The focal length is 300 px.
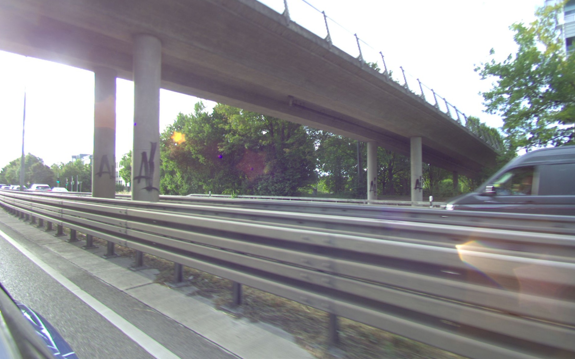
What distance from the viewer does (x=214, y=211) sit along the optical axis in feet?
22.8

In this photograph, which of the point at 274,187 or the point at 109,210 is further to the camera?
the point at 274,187

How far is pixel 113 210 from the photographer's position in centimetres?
521

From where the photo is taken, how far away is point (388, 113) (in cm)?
1424

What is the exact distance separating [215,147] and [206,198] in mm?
22465

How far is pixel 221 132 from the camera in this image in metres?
28.8

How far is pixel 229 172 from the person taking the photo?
97.5ft

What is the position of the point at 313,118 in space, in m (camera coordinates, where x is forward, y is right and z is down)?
(14.86, 1.27, -2.95)

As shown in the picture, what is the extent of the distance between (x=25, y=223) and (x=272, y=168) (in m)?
15.6

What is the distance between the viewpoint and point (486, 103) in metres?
20.5

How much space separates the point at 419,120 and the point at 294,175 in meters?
11.2

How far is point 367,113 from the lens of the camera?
526 inches

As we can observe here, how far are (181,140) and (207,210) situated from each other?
29474 millimetres

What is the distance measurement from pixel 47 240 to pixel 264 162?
18.7 meters

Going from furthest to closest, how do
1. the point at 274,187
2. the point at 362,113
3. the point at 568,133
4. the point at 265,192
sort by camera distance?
the point at 265,192, the point at 274,187, the point at 568,133, the point at 362,113

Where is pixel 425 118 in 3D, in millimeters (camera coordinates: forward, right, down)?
(15830, 7193, -3108)

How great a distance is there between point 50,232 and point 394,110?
14.3 meters

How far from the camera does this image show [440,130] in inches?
706

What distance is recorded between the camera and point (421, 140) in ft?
58.2

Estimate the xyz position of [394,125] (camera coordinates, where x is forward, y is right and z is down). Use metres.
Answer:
(15.50, 5.48, -2.67)

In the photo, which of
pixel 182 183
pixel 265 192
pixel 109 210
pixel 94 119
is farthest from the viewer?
pixel 182 183

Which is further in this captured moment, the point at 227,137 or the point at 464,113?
the point at 227,137

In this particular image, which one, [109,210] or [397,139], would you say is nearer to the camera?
[109,210]
